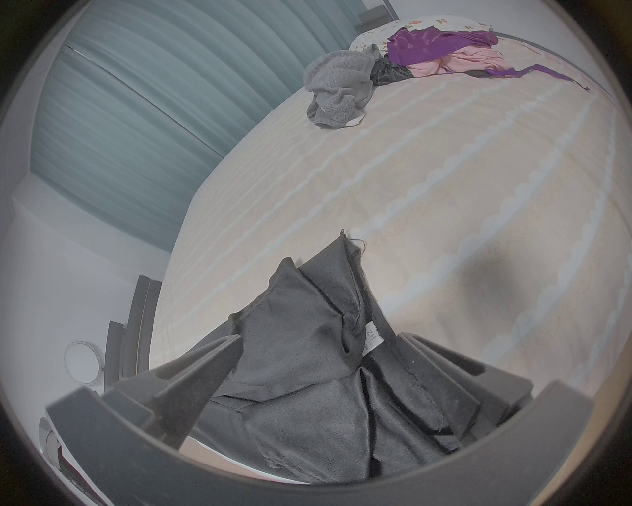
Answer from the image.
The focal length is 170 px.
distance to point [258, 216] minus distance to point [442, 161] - 17 centimeters.
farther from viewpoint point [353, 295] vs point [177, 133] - Point [177, 133].
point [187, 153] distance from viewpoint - 117 centimeters.
